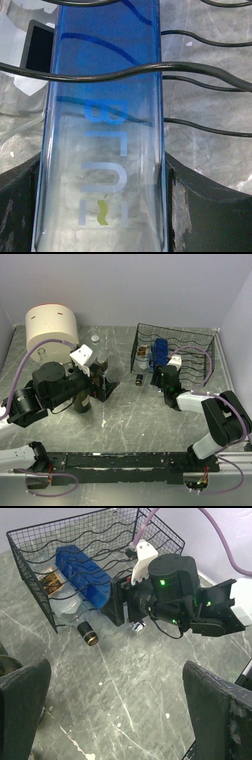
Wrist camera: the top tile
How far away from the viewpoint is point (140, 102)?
0.11 m

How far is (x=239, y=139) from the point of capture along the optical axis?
0.19 metres

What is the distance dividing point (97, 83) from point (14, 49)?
74mm

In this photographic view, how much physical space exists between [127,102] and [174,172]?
39 millimetres

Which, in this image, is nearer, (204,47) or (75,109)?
(75,109)

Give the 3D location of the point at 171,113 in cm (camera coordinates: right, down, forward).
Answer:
(3.9, -1.1, 19.7)

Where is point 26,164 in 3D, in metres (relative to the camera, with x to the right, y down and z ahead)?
(-0.050, 0.019, 0.112)

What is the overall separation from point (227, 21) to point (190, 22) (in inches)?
1.29

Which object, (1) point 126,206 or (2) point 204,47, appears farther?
(2) point 204,47

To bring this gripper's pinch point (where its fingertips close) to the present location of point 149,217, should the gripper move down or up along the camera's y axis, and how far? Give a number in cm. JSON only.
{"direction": "down", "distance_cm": 2.1}

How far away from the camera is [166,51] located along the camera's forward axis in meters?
0.21

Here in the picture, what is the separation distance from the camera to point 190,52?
0.21 meters

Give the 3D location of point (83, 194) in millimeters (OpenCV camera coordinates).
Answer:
(-19, 30, 99)

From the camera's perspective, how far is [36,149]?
20.3 cm

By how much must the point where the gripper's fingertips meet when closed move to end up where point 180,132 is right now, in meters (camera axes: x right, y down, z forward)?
(0.058, -0.013, 0.045)

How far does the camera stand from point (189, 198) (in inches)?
3.11

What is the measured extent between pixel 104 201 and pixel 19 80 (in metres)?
0.11

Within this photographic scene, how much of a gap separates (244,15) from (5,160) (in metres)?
0.26

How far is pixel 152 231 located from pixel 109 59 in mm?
85

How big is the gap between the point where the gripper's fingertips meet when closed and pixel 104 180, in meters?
0.05

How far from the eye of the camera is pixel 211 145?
0.19 m

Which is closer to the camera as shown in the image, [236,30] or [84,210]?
[84,210]

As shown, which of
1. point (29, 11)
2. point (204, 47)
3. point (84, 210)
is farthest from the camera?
point (204, 47)

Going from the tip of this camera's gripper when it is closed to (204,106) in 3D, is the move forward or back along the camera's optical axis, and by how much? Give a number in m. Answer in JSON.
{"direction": "forward", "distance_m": 0.047}

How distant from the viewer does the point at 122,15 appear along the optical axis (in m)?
0.13

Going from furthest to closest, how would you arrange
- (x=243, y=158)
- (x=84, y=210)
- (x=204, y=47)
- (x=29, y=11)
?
(x=204, y=47)
(x=243, y=158)
(x=29, y=11)
(x=84, y=210)

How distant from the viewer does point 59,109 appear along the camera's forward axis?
0.11 m
